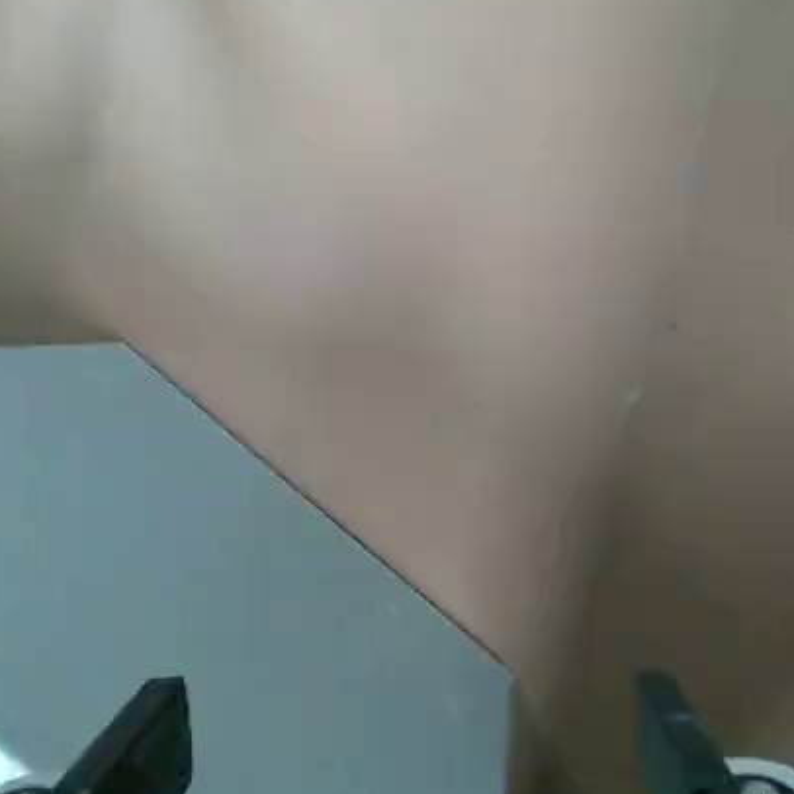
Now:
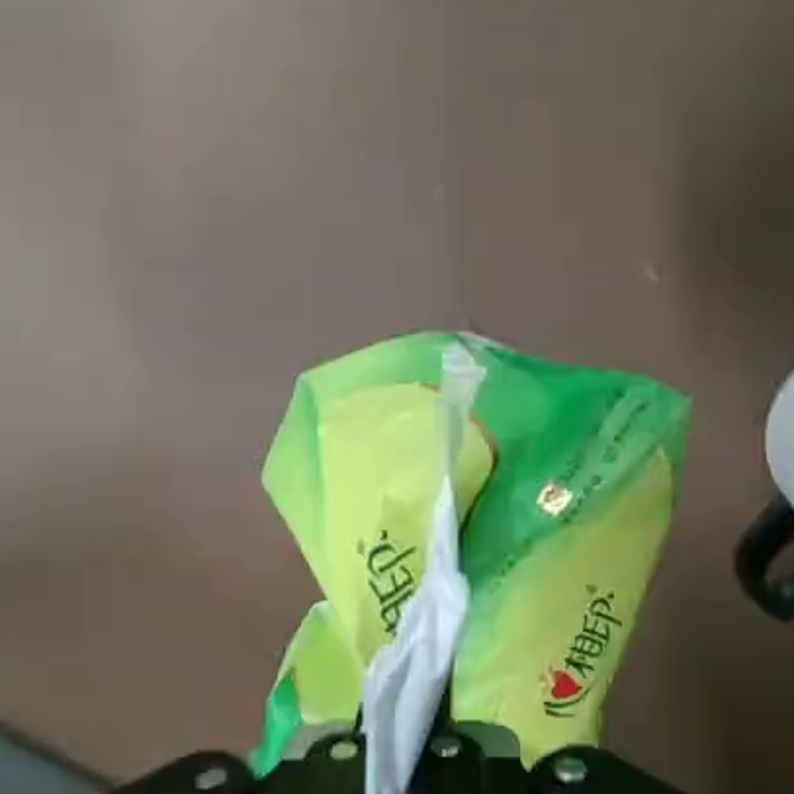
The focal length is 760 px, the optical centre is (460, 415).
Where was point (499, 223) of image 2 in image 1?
[718, 185]
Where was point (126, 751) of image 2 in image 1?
[356, 495]
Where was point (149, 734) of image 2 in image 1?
[379, 484]
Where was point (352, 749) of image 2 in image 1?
on the gripper
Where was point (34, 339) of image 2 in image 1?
[391, 190]
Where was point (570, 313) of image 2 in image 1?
[746, 248]
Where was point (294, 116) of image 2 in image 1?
[610, 93]
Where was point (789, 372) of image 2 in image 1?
out of view
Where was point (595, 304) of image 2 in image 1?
[763, 245]
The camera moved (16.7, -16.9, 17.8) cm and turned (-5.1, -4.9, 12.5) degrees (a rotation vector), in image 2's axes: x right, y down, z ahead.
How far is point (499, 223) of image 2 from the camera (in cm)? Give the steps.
In image 1: (718, 185)
Lens distortion: small
Without the rotation = (718, 185) rotated by (5.1, 4.9, -12.5) degrees = (735, 39)
Shift in x = 735 − 499 = 236 px
Pixels from centre = 735 − 460 = 275 px
Depth = (focal length × move right − pixels from centre × move ahead) / shift = (760 × 16.7 − 275 × 17.8) / 236 = (12692 − 4895) / 236 = 7797 / 236 = 33.0 cm
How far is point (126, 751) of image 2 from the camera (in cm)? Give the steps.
In image 1: (356, 495)
Lens distortion: small
Without the rotation = (356, 495) rotated by (5.1, 4.9, -12.5) degrees = (434, 441)
Shift in y = 441 − 751 = -310 px
Pixels from centre = 441 − 415 = 26 px
Depth = (focal length × move down − pixels from centre × move ahead) / shift = (760 × (-16.9) − 26 × 17.8) / (-310) = (-12844 − 462.8) / (-310) = -13306.8 / (-310) = 42.9 cm
